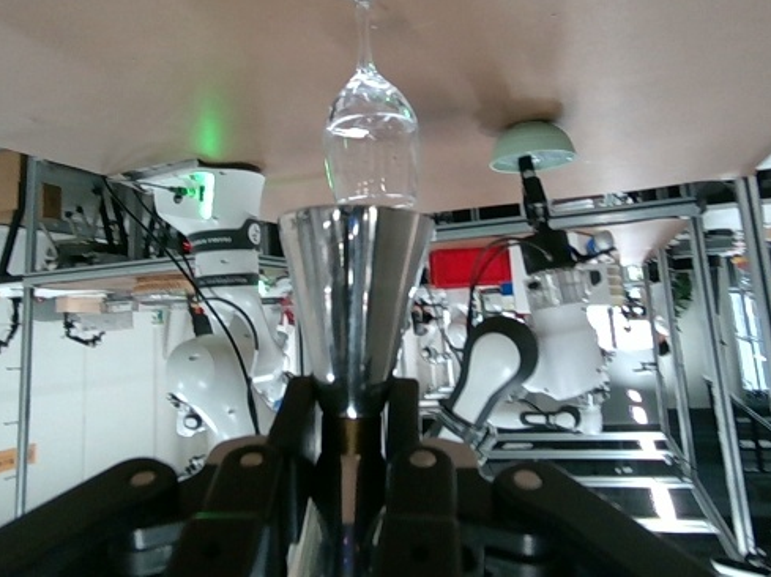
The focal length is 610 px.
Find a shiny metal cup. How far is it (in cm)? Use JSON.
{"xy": [355, 257], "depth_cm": 13.9}
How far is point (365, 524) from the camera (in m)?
0.130
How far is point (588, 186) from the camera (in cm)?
147.7
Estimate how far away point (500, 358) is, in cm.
80.1
